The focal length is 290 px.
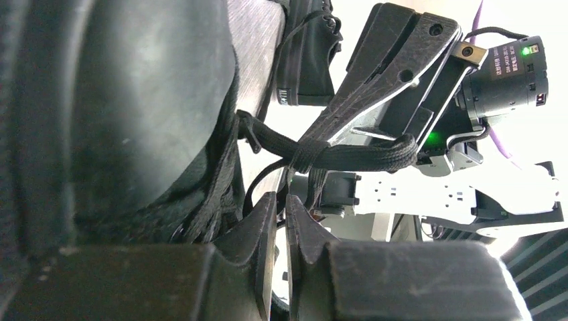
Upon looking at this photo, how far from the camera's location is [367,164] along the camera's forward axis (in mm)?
149

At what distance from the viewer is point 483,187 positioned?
1.327 ft

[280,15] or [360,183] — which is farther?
[360,183]

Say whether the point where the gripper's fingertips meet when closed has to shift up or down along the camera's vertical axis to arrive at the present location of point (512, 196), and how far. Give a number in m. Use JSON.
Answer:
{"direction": "down", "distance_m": 0.031}

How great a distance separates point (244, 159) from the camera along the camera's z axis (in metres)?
0.275

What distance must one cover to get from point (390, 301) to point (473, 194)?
540 millimetres

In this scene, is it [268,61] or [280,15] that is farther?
[280,15]

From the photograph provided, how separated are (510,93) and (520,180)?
0.218 m

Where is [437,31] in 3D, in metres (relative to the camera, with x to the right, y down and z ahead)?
(0.092, -0.078, 0.171)

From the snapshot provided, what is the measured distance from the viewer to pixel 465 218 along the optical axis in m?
0.477

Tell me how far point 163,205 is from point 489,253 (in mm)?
52

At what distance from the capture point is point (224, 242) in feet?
0.271

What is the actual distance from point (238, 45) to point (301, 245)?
0.578 feet

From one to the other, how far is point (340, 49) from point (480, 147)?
0.220m

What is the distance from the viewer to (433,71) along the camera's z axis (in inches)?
7.06

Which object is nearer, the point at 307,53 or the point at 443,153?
the point at 443,153

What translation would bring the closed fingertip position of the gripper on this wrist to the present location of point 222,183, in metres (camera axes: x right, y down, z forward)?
(-0.014, -0.012, -0.070)

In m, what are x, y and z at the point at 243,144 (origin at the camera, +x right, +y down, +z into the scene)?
(-0.037, -0.015, 0.263)

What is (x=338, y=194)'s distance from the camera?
54.3cm

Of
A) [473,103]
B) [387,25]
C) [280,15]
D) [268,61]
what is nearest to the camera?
[387,25]

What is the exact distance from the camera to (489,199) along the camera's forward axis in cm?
45.9

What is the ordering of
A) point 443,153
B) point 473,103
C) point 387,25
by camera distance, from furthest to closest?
1. point 443,153
2. point 473,103
3. point 387,25

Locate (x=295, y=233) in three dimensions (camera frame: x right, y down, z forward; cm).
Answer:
(0.4, 2.3, 9.0)

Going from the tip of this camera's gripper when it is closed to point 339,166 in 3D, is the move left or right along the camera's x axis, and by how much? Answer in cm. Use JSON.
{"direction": "right", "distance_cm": 3.2}

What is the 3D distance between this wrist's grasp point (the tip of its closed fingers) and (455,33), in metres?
0.139

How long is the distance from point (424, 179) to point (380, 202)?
0.277 ft

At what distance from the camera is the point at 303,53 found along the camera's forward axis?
0.350 m
